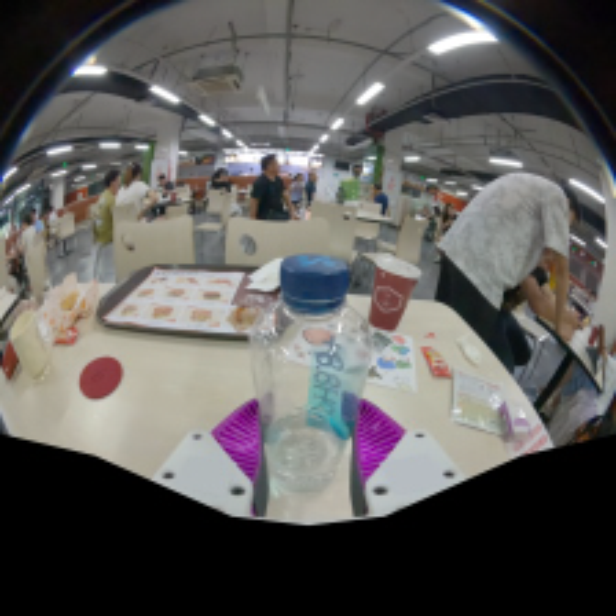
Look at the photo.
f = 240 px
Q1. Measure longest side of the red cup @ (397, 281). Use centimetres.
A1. 13.6

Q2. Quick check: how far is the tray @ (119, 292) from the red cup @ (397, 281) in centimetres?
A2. 58.5

